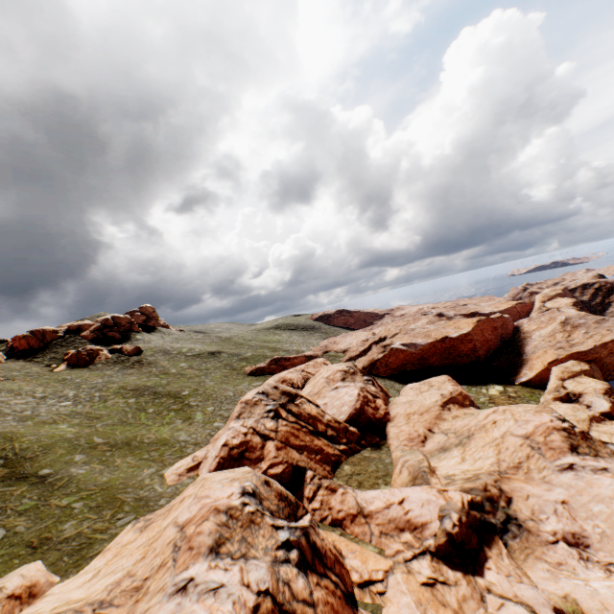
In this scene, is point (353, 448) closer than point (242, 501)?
No

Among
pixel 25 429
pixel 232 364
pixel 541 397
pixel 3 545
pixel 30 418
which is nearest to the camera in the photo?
pixel 3 545

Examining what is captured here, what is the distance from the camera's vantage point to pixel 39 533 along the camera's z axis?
21344mm

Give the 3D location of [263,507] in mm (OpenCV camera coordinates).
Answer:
(-2650, 12204, 18641)

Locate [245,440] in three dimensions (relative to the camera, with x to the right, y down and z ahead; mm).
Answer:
(-5719, 12370, 28375)

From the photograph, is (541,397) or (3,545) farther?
(541,397)

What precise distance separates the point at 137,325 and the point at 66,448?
46.5 meters

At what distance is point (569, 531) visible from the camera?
20.5 m

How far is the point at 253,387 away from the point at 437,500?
34.7m

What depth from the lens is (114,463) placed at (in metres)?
29.5

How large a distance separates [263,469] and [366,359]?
3891 centimetres

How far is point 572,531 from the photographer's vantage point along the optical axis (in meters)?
20.4

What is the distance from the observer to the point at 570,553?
63.3 ft

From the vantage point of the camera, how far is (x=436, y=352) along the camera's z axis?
199 ft

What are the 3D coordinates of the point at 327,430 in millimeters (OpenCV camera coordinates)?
(2226, 13302, 33125)

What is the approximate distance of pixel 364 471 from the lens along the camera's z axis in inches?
1174

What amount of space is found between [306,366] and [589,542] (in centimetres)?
4152

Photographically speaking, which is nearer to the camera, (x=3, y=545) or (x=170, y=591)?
(x=170, y=591)

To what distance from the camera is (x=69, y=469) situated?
27.8 meters

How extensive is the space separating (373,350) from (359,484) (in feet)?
135

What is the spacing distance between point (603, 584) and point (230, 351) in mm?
64458

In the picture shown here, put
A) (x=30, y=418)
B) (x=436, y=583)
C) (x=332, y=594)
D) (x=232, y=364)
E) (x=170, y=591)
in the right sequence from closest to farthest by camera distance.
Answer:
(x=170, y=591), (x=332, y=594), (x=436, y=583), (x=30, y=418), (x=232, y=364)

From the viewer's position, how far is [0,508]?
22.9 m
